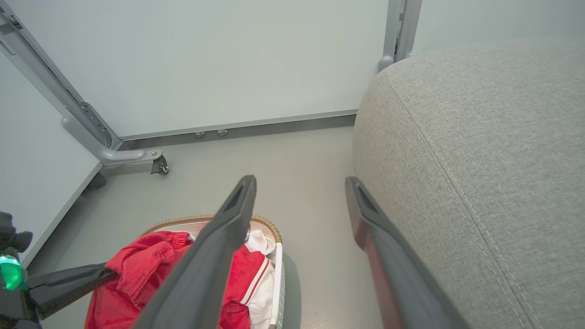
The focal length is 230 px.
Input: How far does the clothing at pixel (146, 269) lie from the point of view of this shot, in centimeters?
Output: 25.6 cm
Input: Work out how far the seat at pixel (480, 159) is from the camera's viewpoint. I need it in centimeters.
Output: 19.7 cm
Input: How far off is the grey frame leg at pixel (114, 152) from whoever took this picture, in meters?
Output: 0.722 m
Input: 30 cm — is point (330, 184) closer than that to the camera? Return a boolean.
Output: false
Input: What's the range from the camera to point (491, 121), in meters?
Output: 0.214 m
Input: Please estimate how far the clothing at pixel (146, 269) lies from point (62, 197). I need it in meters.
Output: 0.591 m
